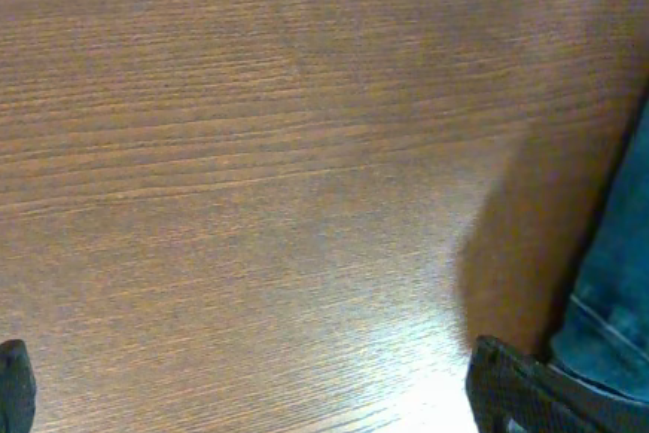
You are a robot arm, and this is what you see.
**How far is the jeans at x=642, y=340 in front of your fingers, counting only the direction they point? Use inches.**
4.8 inches

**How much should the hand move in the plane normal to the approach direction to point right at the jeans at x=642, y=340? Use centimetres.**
right: 20.3 centimetres and down: 10.6 centimetres

